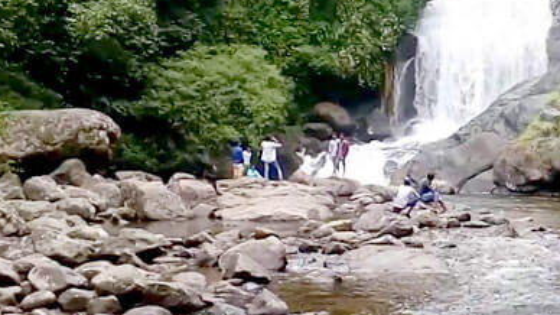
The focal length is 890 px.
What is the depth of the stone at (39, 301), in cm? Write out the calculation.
Endpoints: (19, 303), (56, 297)
Real span ≈ 39.3 cm
Apparent span = √((56 − 19)² + (303 − 297)²) = 37 px
Depth = focal length × real span / apparent span = 890 × 39.3 / 37 = 945.3 cm
